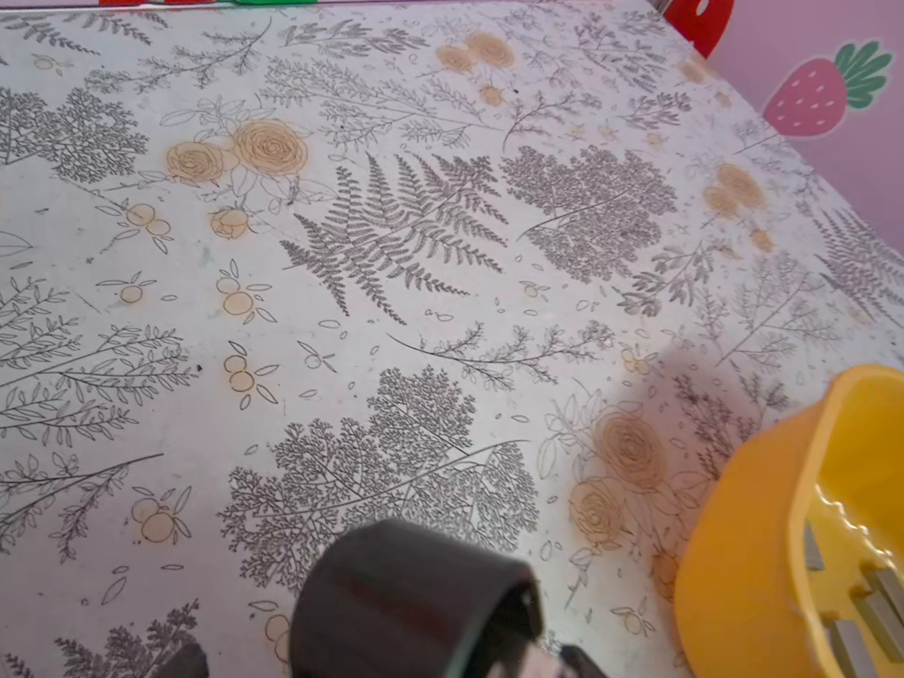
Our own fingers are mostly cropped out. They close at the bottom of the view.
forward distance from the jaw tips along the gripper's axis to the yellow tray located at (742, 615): 0.055 metres
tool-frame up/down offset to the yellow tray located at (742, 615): Down by 0.052 metres
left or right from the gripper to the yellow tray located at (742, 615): Right
